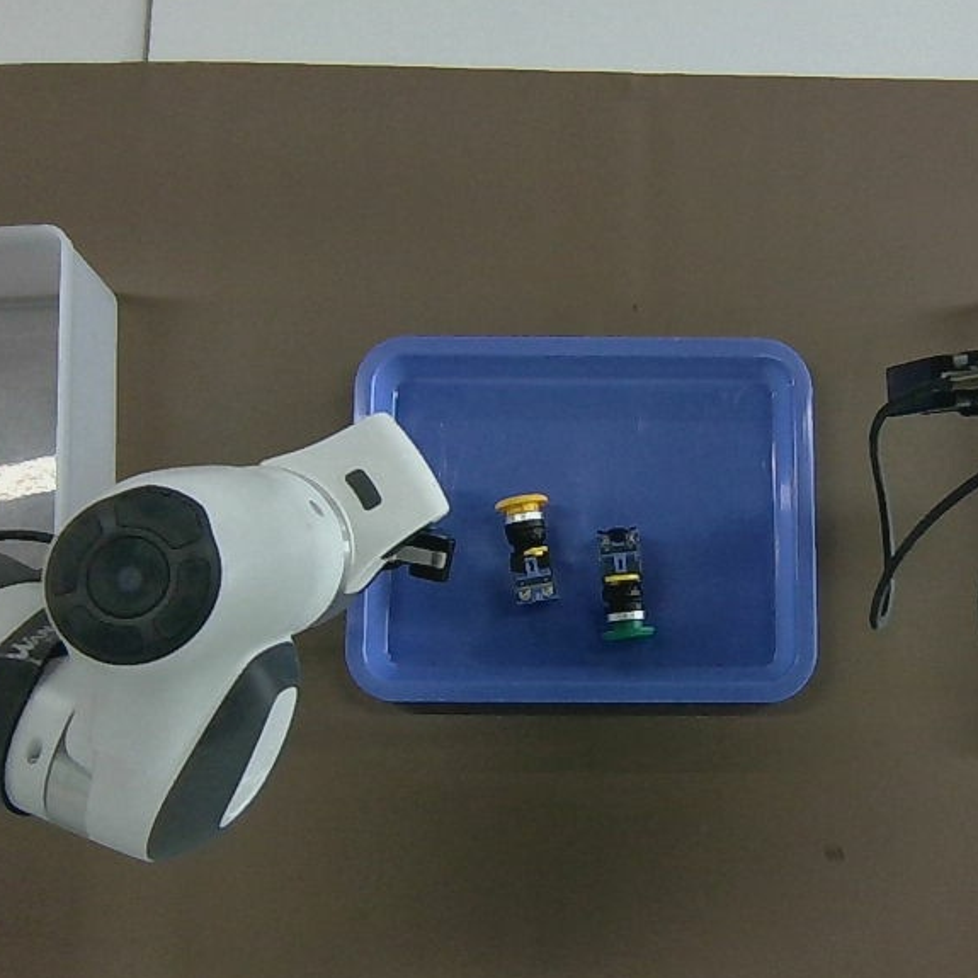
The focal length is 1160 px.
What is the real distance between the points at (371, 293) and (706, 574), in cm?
33.7
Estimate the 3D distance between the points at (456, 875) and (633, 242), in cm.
49.6
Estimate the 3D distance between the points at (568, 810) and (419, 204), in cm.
48.1
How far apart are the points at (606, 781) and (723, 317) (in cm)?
36.3
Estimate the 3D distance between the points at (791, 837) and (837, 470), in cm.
27.6
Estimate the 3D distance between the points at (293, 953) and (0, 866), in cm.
21.6
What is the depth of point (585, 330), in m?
0.898
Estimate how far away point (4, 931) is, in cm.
82.2
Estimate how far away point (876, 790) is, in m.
0.855
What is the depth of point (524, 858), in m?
0.849
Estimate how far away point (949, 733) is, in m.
0.860
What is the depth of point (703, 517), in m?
0.883
